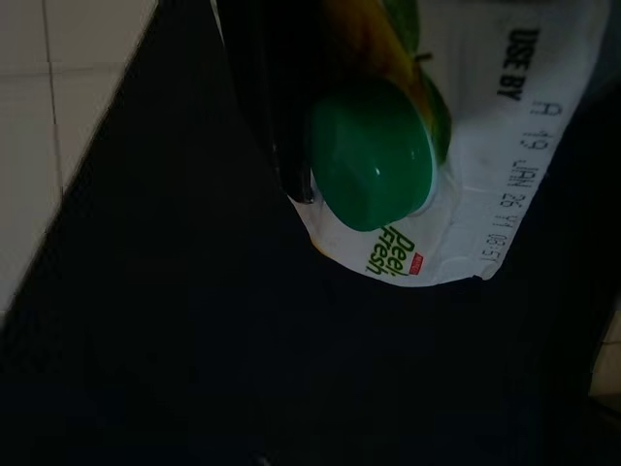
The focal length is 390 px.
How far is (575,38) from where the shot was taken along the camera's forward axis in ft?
0.28

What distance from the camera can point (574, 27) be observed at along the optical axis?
82 millimetres

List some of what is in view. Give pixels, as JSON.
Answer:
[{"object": "white juice carton", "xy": [475, 147]}]

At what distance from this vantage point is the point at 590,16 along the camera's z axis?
0.260 feet
